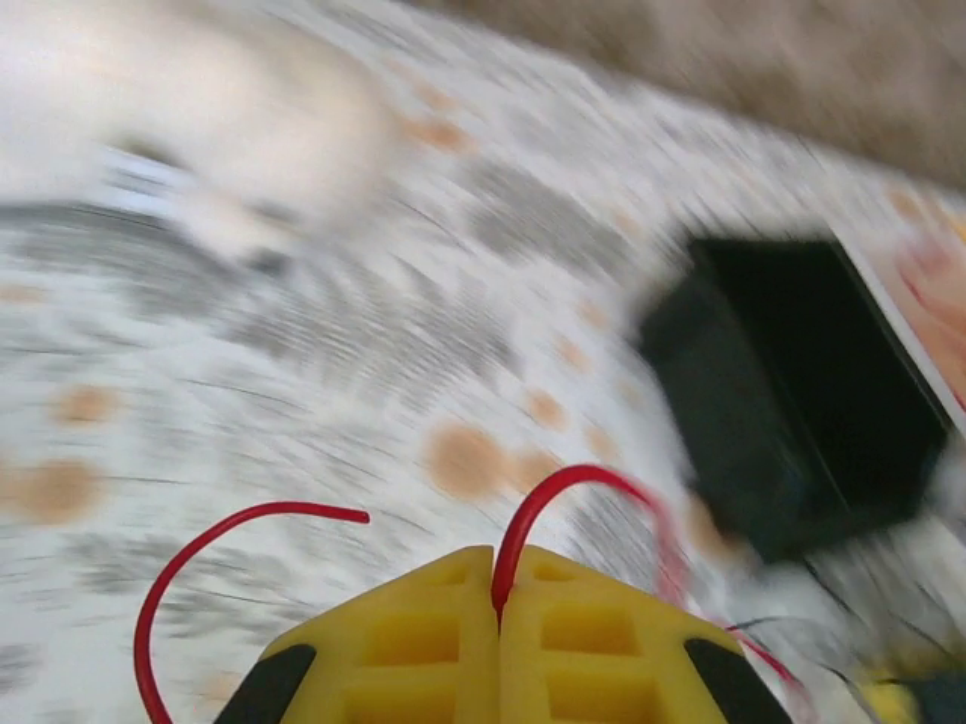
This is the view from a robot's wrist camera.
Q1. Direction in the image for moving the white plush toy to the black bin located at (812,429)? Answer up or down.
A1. Down

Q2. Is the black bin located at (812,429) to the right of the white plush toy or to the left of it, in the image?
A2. Right

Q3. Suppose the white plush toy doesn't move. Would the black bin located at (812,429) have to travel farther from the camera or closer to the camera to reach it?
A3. Closer

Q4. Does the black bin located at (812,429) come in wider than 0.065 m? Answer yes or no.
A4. Yes

